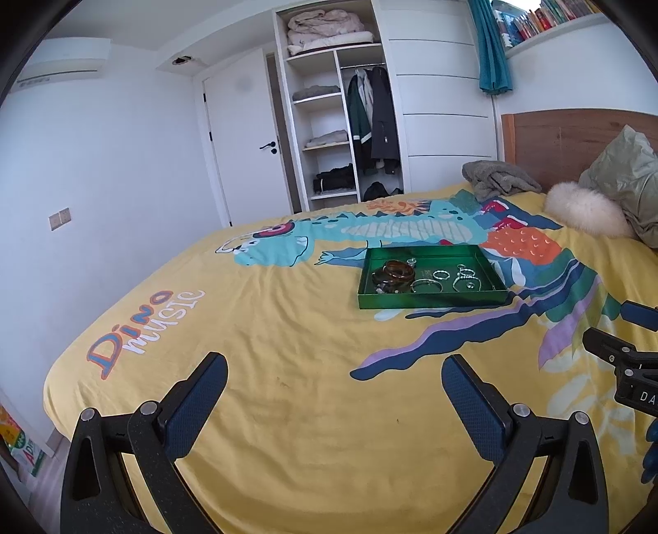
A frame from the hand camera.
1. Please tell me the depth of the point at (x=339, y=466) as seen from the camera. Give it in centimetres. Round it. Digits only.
23
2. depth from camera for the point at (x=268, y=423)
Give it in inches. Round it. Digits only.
11
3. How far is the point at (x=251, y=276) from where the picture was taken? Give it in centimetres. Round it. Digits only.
68
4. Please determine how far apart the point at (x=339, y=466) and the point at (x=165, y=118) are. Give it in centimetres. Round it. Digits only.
263
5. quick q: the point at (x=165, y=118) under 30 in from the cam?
No
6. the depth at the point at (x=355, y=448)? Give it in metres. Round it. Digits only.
0.25
